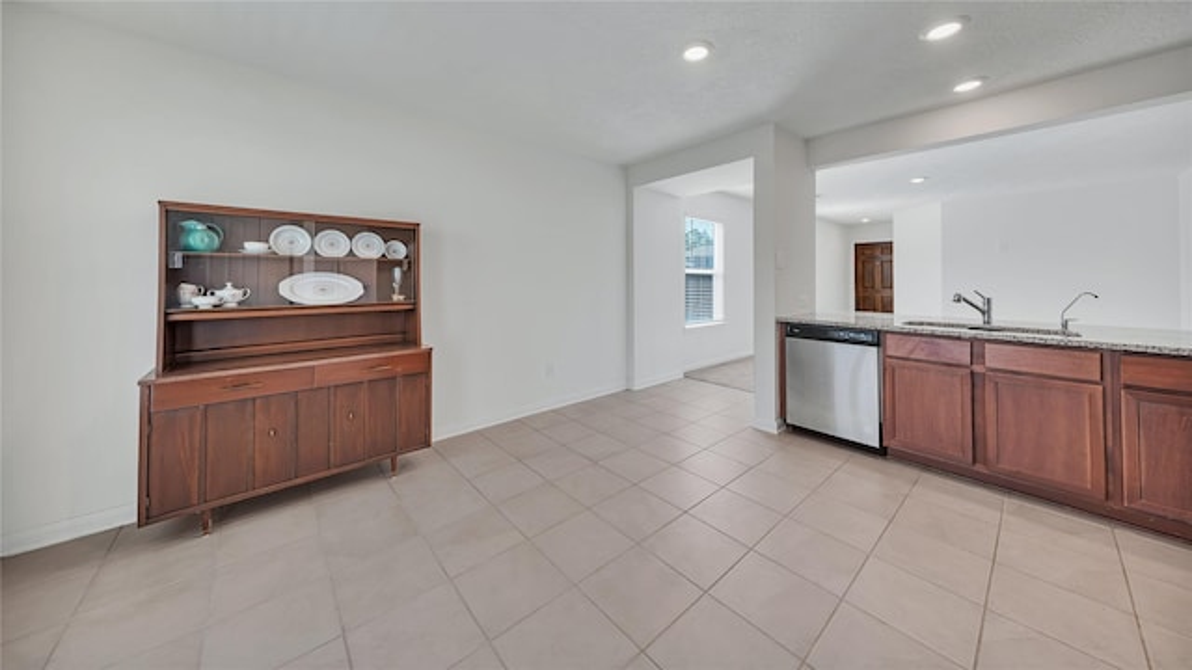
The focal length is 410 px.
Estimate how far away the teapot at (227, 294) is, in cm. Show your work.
Edge pixels: (208, 292), (251, 292)
Real size ~ 24.8 cm
Apparent size = 251 - 208 = 43 px
Depth = focal length * real size / apparent size = 410 * 24.8 / 43 = 236.5 cm
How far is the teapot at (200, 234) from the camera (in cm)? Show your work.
Edge pixels: (178, 236), (223, 236)
Real size ~ 24.3 cm
Apparent size = 223 - 178 = 45 px
Depth = focal length * real size / apparent size = 410 * 24.3 / 45 = 221.4 cm
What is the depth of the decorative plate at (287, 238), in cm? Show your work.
Edge pixels: (267, 240), (312, 240)
Real size ~ 27.8 cm
Apparent size = 312 - 267 = 45 px
Depth = focal length * real size / apparent size = 410 * 27.8 / 45 = 253.3 cm
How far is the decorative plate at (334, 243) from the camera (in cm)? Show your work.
Edge pixels: (313, 243), (351, 243)
Real size ~ 25.3 cm
Apparent size = 351 - 313 = 38 px
Depth = focal length * real size / apparent size = 410 * 25.3 / 38 = 273.0 cm
